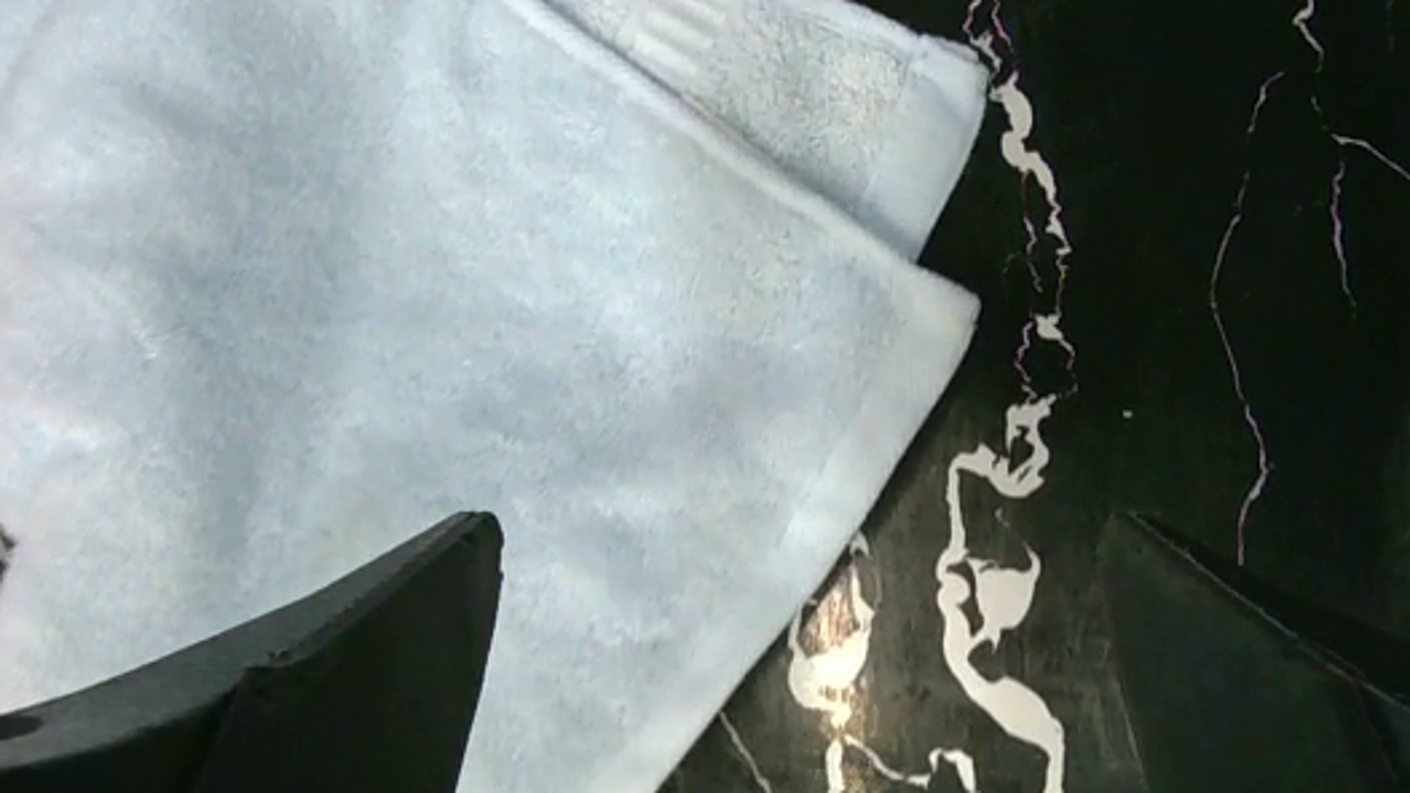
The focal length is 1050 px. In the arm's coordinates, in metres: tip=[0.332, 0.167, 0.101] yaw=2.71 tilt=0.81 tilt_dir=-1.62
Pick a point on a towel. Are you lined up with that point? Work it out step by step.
Towel: at (414, 191)
Going straight down, the gripper lands at: (948, 443)
Offset right in the picture ≈ -0.116 m
Offset up in the picture ≈ 0.056 m
Picture right, in the arm's axes = (cos(yaw), sin(yaw)) = (cos(2.71), sin(2.71)) = (-0.908, 0.418)
Picture up, in the arm's axes = (-sin(yaw), cos(yaw)) = (-0.418, -0.908)
Move = offset right × picture right + offset up × picture up = -0.116 × (-0.908, 0.418) + 0.056 × (-0.418, -0.908) = (0.082, -0.099) m
Target = tip + move = (0.332, 0.167) + (0.082, -0.099) = (0.414, 0.068) m
Distance to move = √(0.082² + (-0.099)²) = 0.129 m
Lined up (within 0.02 m)? 0.129 ≥ 0.02, so no
